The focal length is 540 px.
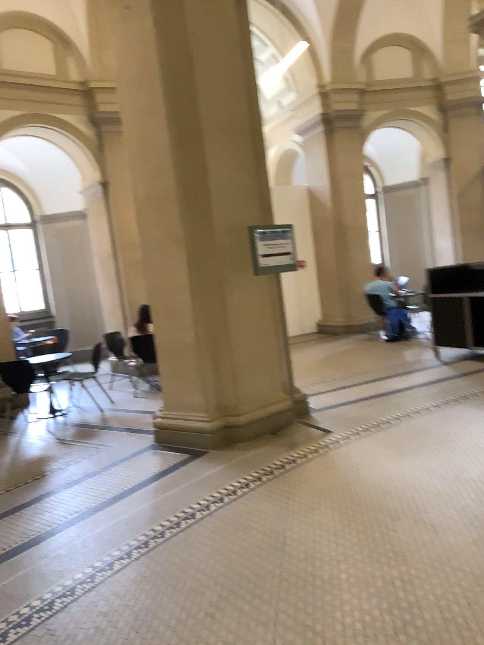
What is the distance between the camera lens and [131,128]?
469 cm

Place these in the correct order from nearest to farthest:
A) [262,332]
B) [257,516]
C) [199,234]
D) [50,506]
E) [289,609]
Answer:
[289,609] → [257,516] → [50,506] → [199,234] → [262,332]

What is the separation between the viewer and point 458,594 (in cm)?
227

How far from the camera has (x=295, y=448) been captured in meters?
4.30

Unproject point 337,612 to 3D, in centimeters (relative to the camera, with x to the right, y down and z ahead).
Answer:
(39, 121, 224)

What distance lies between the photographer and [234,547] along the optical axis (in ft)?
9.41

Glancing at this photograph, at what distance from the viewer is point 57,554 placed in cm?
305

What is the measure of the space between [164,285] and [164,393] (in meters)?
0.97

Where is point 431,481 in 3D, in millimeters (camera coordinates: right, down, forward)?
(1180, 1009, 3381)

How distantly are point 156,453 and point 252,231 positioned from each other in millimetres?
2033

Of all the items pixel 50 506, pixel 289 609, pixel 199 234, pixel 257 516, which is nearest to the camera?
pixel 289 609

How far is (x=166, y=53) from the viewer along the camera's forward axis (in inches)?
177

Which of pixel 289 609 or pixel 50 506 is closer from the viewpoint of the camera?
pixel 289 609

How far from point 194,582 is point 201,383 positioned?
2.22 meters

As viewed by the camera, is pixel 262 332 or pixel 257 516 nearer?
pixel 257 516

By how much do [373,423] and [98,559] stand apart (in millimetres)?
2609

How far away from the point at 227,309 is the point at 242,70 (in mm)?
2121

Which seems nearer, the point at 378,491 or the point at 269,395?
the point at 378,491

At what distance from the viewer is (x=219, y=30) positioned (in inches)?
181

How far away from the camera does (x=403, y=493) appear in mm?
3248

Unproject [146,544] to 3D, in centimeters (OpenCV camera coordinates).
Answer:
(-54, 125, 301)

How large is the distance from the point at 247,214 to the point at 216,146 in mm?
628

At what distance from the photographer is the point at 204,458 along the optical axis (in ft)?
14.2
